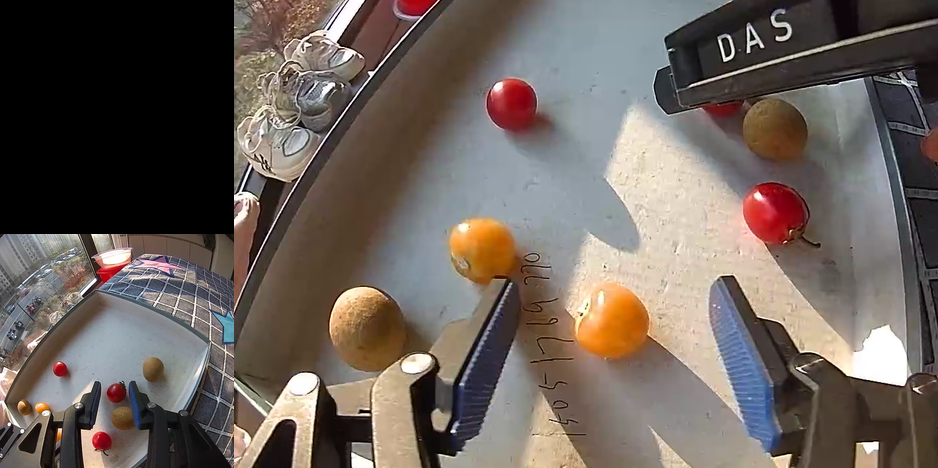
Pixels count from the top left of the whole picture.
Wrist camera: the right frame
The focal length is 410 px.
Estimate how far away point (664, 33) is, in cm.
21.3
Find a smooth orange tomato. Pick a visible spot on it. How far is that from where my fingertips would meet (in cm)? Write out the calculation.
Where the fingertips would meet: at (613, 285), depth ≈ 13.1 cm
Smooth orange tomato: at (611, 327), depth ≈ 10.8 cm
Ahead = object depth − fingertip depth = 10.8 − 13.1 = -2.3 cm
Right of the fingertips ≈ -0.1 cm
Down from the fingertips ≈ 0.6 cm
Distance = √(ahead² + right² + down²) = √((-2.3)² + (-0.1)² + 0.6²) = 2.4 cm
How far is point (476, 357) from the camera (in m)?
0.076
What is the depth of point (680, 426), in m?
0.106
